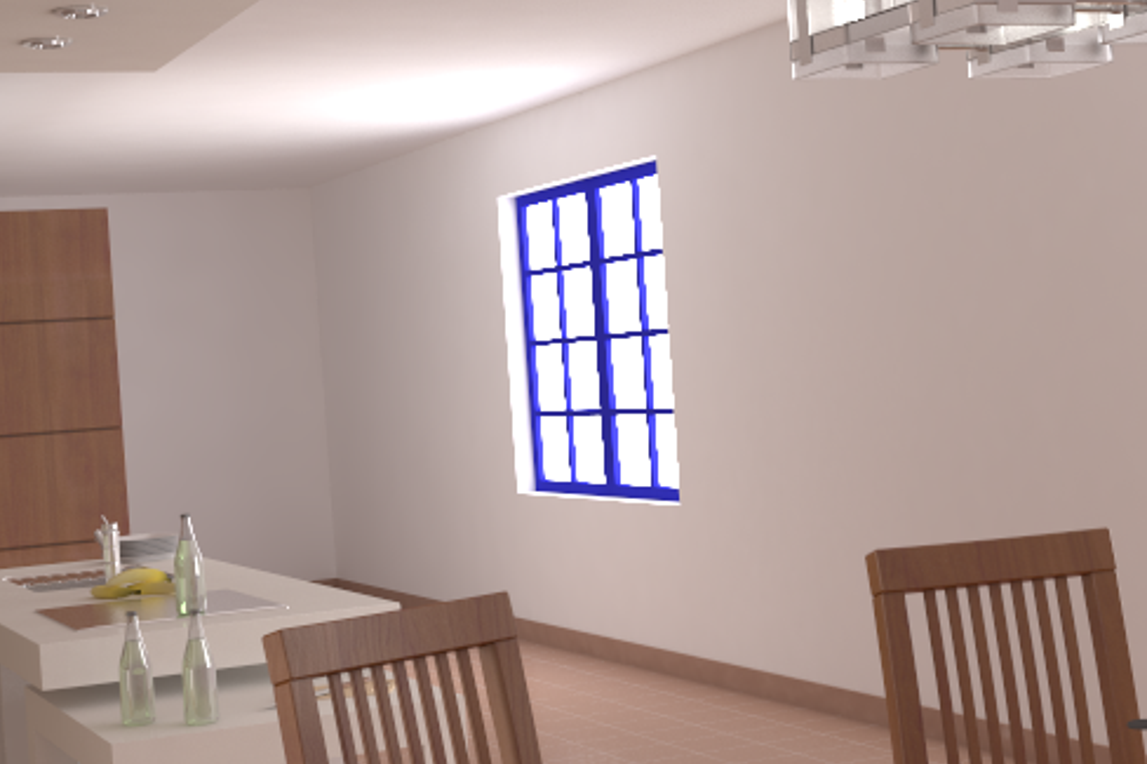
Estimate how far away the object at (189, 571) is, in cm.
484.8
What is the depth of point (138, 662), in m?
4.247
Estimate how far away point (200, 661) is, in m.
4.200
